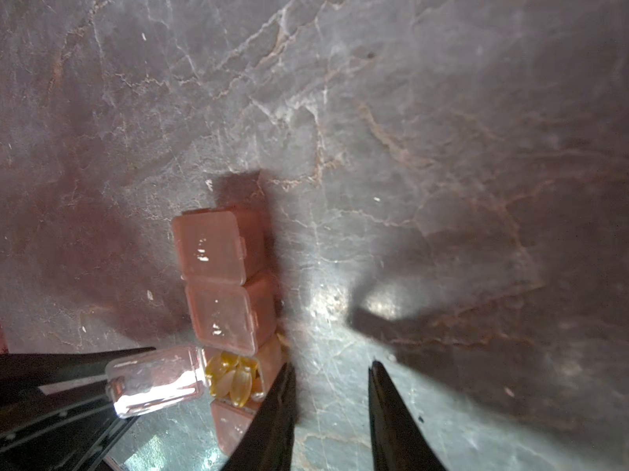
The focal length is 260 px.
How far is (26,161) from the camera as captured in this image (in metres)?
0.260

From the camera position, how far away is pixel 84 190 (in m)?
0.211

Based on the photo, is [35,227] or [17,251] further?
[17,251]

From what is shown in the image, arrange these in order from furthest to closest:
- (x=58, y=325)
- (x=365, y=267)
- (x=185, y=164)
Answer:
(x=58, y=325)
(x=185, y=164)
(x=365, y=267)

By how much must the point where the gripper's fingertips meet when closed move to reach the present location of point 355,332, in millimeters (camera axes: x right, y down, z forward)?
(13, -11, 15)

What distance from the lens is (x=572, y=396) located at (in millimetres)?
75

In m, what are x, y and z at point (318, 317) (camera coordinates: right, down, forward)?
(0.002, 0.034, 0.119)

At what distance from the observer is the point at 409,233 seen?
9.0cm

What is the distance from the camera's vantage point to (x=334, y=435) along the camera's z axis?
129 millimetres

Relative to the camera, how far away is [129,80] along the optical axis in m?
0.154

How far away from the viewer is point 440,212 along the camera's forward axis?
0.084 metres

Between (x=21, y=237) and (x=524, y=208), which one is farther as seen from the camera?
(x=21, y=237)

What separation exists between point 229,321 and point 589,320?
120 mm

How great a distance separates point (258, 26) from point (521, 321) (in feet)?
0.444

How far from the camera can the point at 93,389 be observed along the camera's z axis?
135mm

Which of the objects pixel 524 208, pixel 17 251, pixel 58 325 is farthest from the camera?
pixel 17 251

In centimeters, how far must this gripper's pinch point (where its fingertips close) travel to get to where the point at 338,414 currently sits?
4.2

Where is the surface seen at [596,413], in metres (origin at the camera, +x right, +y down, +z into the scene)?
(0.082, 0.048, 0.073)

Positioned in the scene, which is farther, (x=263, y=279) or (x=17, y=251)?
(x=17, y=251)

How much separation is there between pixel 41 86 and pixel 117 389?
0.224 metres

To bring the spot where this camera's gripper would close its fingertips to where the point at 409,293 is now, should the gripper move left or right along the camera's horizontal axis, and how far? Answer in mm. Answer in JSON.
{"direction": "right", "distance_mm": 30}

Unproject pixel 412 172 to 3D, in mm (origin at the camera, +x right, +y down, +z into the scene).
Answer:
(33, -20, 86)

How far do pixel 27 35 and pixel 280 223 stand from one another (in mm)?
256

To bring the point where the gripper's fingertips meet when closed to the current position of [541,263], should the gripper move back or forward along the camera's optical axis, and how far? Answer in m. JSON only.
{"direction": "back", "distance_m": 0.023}

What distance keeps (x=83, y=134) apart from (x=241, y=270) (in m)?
0.179

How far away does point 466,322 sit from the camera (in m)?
0.087

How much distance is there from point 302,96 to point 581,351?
11.8 centimetres
